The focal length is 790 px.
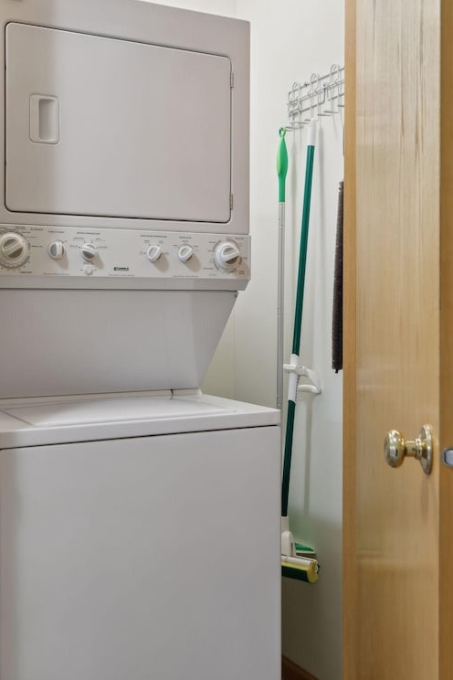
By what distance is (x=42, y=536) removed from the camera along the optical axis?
162cm

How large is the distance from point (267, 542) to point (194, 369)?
1.78 feet

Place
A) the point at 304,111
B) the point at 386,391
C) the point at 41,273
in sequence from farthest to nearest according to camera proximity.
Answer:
the point at 304,111 → the point at 41,273 → the point at 386,391

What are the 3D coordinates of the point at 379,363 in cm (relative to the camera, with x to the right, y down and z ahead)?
(31, 5, 160)

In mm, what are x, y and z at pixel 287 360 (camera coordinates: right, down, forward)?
(223, 75, 2893)

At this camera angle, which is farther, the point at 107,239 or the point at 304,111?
the point at 304,111

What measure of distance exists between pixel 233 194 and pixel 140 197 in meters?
0.27

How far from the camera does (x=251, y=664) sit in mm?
1899

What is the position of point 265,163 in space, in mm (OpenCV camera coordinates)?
(147, -668, 2952)

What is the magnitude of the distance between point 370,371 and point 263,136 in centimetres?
156

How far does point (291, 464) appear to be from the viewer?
2818 millimetres

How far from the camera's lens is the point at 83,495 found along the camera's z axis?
1.67 metres

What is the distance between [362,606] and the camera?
68.0 inches

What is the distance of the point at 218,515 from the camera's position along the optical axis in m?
1.84

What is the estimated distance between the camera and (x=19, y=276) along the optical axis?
1821 millimetres

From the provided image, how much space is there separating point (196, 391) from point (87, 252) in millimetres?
576

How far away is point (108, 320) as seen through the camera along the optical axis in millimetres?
2016

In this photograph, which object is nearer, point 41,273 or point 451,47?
point 451,47

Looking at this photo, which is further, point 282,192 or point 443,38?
point 282,192

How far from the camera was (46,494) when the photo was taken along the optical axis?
5.34 feet

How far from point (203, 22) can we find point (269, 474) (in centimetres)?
117

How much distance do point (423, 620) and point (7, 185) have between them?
1.25 meters

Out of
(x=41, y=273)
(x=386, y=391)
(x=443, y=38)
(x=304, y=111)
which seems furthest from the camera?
(x=304, y=111)
